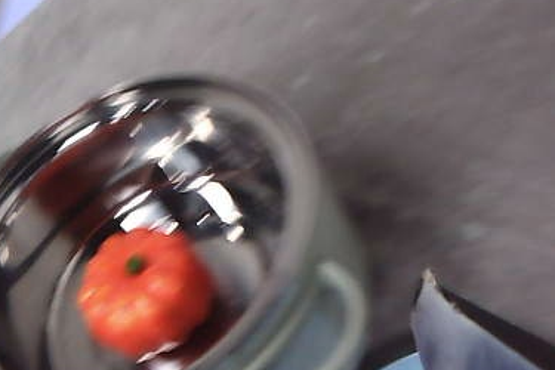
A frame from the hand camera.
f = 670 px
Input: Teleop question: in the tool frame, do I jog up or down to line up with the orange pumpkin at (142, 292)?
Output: down
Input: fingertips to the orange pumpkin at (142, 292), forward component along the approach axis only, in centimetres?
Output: 21.4 cm
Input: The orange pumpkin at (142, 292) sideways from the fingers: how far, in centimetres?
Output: left: 2.3 cm
